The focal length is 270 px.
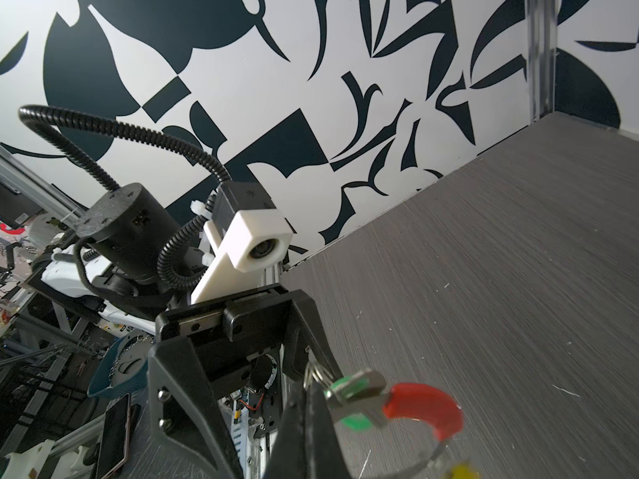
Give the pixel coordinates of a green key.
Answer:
(356,421)

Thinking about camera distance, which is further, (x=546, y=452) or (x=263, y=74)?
(x=263, y=74)

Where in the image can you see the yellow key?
(464, 470)

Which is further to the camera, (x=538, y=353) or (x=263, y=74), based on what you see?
(x=263, y=74)

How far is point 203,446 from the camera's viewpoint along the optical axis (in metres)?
0.144

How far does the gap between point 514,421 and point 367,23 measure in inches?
24.54

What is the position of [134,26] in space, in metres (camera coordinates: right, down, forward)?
(-0.313, -0.339, 0.441)

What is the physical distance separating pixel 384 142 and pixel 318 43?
24.6 cm

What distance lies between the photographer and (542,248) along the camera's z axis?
0.438m

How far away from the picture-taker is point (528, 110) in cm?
66.4

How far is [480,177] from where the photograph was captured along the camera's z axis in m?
0.592

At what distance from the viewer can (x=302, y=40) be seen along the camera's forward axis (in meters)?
0.504

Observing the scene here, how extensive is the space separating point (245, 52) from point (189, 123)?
172mm

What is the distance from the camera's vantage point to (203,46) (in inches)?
18.72

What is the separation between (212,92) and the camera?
20.36 inches

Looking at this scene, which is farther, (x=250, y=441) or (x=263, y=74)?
(x=263, y=74)

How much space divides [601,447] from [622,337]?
0.395 ft

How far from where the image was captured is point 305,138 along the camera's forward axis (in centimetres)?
60.6

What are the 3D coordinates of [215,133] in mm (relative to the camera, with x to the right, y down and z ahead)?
(-223, -211, 560)
